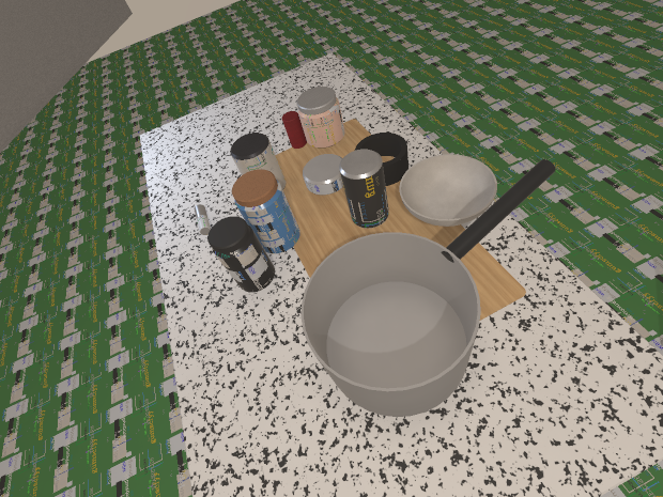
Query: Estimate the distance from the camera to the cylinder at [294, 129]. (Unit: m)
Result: 0.783
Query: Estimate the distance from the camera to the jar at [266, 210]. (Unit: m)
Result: 0.566
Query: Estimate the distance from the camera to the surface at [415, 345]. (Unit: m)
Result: 0.503
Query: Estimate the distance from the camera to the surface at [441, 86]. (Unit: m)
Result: 2.467
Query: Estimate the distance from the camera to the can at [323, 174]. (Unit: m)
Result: 0.700
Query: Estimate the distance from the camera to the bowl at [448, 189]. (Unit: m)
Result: 0.655
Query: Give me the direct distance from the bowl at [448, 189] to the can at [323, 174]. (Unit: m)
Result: 0.225
